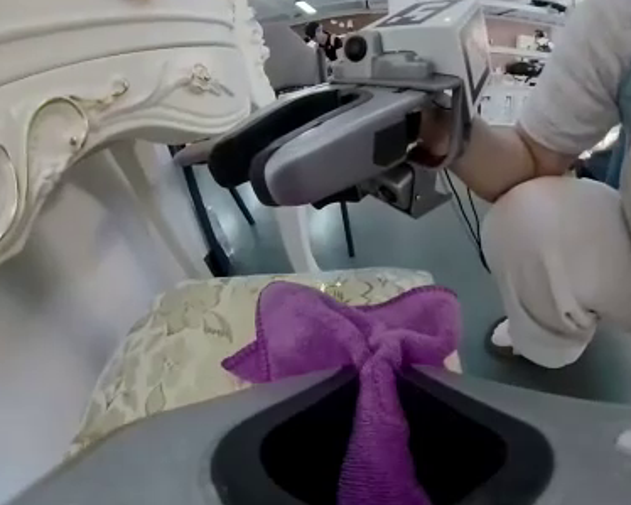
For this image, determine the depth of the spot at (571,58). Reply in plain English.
The estimated depth of the spot at (571,58) from the camera is 0.134 m.

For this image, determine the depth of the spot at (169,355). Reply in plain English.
The estimated depth of the spot at (169,355) from the camera is 0.155 m.

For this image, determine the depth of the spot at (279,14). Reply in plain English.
The estimated depth of the spot at (279,14) from the camera is 3.948 m.

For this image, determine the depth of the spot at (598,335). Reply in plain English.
The estimated depth of the spot at (598,335) from the camera is 0.382 m.

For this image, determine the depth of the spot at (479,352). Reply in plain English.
The estimated depth of the spot at (479,352) from the camera is 0.494 m.

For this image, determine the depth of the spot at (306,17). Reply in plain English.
The estimated depth of the spot at (306,17) from the camera is 3.925 m.

